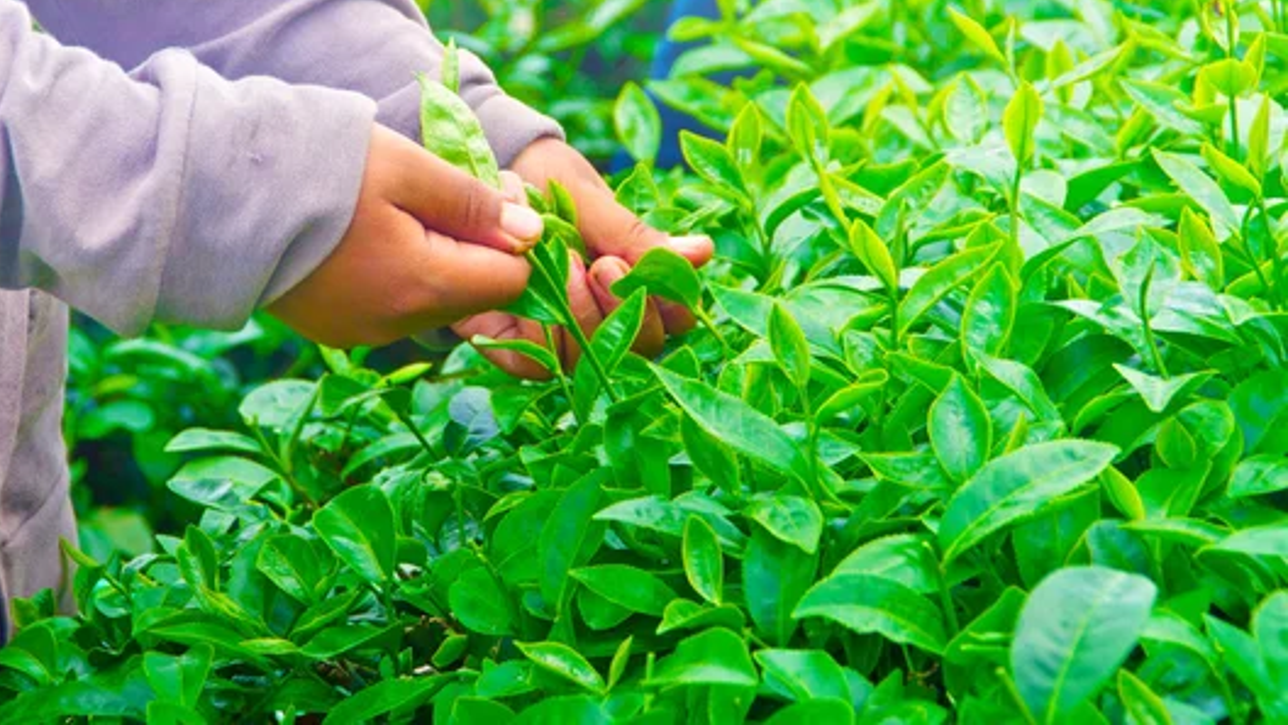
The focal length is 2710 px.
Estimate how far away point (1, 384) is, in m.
1.64
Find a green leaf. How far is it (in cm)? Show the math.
Pixel: (1018, 489)
Endpoints: (937, 533), (1111, 445)
Size in pixels = sqrt((1111 - 937)^2 + (533 - 445)^2) = 195 px
True size ≈ 8.0 cm
Depth = focal length * true size / size in pixels = 2710 * 8.0 / 195 = 111.2 cm
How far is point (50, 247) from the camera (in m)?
1.26
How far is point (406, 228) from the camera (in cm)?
131.0
